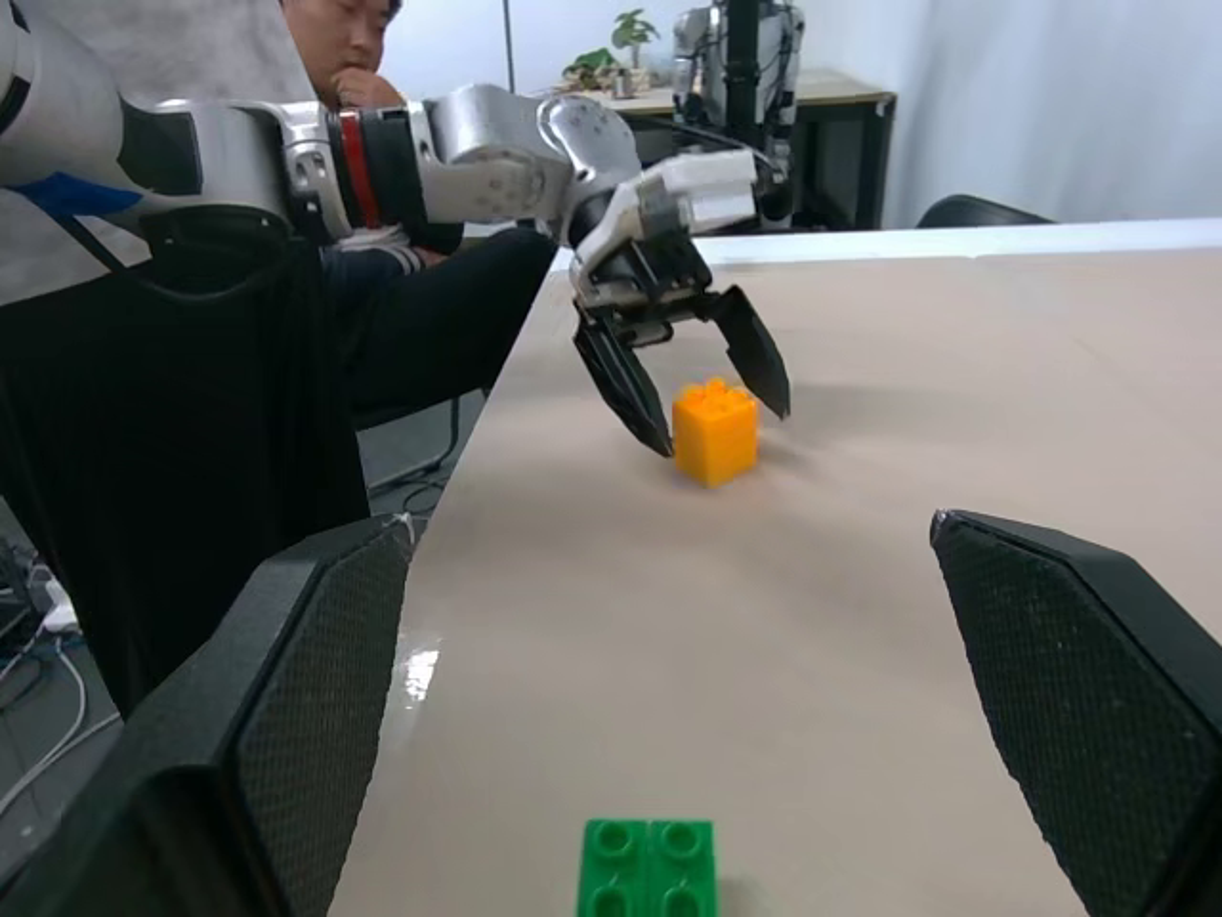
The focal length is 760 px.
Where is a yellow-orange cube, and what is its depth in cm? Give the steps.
Location: (715, 421)
Edges: (715, 379), (715, 486)
Size in pixels = 486 − 379 = 107 px
Physical size ≈ 5.1 cm
Distance = focal length × physical size ÷ size in pixels = 760 × 5.1 ÷ 107 = 36.2 cm
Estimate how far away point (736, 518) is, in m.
0.335
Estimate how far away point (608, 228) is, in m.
0.342
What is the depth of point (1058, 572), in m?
0.076
